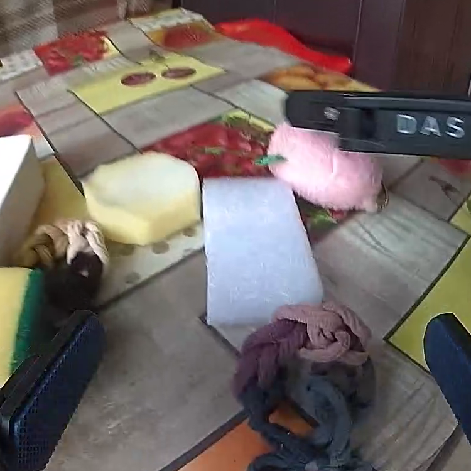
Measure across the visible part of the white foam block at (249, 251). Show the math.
Physical span ≈ 5.2 cm
Endpoints: (204, 253), (311, 250)
Apparent span = sqrt((311 - 204)^2 + (253 - 250)^2) = 107 px
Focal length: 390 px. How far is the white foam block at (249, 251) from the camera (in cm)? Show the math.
Distance from the camera = focal length * physical span / apparent span = 390 * 5.2 / 107 = 19.0 cm
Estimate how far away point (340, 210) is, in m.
0.237
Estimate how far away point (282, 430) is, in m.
0.126
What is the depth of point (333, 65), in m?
0.708
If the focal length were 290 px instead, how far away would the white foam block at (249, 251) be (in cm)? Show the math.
Distance from the camera = focal length * physical span / apparent span = 290 * 5.2 / 107 = 14.1 cm
